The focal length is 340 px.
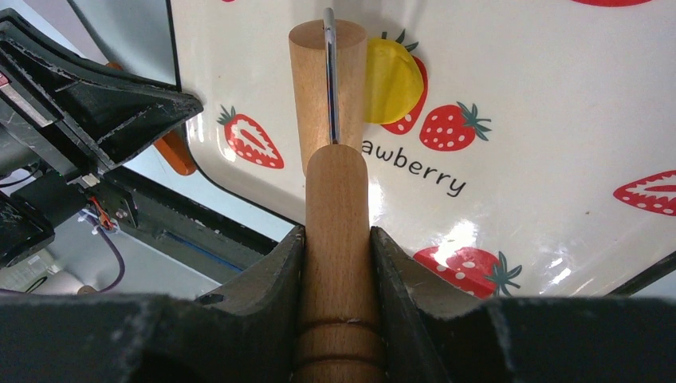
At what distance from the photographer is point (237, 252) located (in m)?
0.425

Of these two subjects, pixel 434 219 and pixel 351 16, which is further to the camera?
pixel 434 219

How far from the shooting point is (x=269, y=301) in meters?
0.075

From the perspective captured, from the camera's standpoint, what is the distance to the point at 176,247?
1.564 ft

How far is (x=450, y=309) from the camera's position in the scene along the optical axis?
0.208ft

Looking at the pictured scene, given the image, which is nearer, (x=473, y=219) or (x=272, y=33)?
(x=272, y=33)

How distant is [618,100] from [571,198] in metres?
0.065

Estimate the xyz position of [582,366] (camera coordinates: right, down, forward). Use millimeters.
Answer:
(22, 15, 30)

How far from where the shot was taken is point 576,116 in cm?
18.6

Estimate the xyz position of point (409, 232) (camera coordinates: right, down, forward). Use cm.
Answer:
(5.7, 3.3, 28.8)

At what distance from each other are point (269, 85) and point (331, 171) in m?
0.139

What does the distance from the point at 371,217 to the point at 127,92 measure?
206 mm

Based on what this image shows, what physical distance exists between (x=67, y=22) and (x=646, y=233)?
1.542 ft

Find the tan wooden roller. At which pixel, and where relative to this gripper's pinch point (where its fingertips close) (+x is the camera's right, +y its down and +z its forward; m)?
(311,88), offset (-0.014, -0.070, 0.024)

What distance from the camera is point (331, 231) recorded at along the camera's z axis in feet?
0.404

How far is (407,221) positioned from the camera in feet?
0.922

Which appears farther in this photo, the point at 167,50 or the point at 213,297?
the point at 167,50

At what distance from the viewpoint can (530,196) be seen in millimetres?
224
